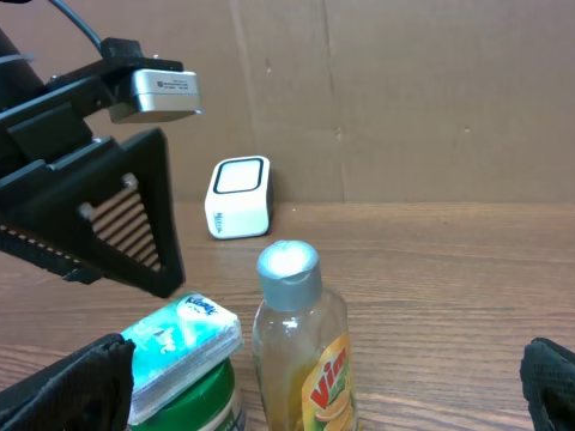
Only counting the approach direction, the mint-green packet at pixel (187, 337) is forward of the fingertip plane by 10.0 centimeters.
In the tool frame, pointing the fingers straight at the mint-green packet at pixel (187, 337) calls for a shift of 8.6 centimeters to the left and 8.5 centimeters down.
